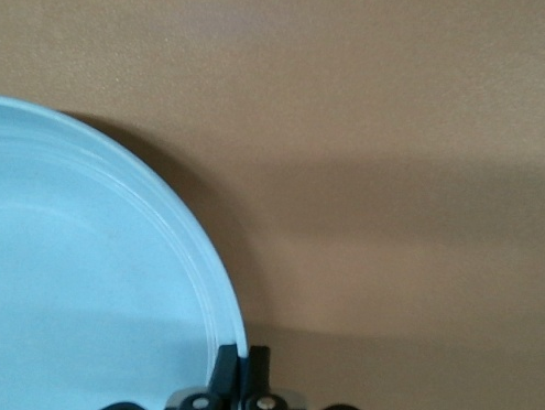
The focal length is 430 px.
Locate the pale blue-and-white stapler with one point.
not visible
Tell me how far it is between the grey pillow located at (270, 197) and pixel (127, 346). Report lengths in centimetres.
no grey pillow in this image
How much distance lies between pixel (28, 292) and pixel (83, 398), point to point? Report lengths in centimetres.
5.1
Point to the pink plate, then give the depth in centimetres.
pink plate not visible
